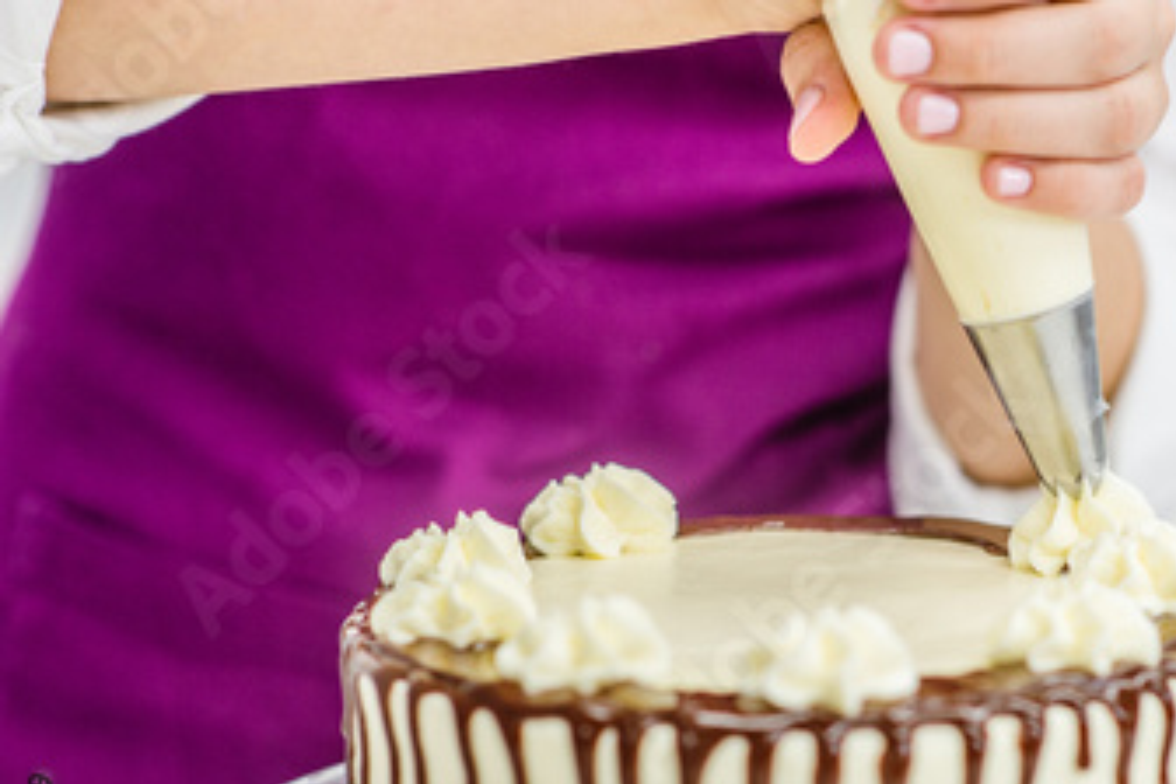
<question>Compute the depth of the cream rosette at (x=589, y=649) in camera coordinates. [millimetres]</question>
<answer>788 mm</answer>
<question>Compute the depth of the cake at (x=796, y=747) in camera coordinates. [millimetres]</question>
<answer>771 mm</answer>
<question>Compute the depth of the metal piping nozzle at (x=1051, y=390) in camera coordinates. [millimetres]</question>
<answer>864 mm</answer>
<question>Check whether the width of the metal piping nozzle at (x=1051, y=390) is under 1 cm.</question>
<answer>Nope</answer>
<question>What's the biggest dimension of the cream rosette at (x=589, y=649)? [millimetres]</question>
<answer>40 mm</answer>
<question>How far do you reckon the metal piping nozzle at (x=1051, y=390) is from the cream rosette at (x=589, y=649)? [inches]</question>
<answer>5.9 in</answer>
